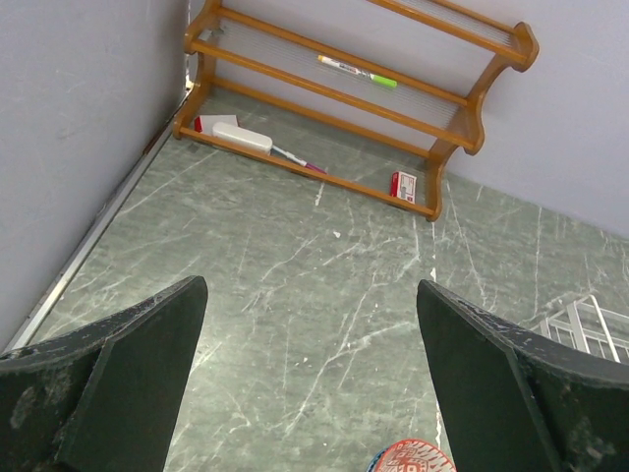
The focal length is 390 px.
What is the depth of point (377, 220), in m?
0.69
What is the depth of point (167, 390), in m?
0.11
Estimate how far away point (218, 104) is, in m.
0.74
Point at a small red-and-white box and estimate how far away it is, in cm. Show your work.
Position in the image: (403, 182)
Endpoints: (391, 185), (415, 188)
Size in the image = √((415 - 391)² + (188 - 185)²) = 24 px
True size ≈ 4.5 cm
Distance from the camera = focal length · true size / size in the image = 390 · 4.5 / 24 = 73.1 cm
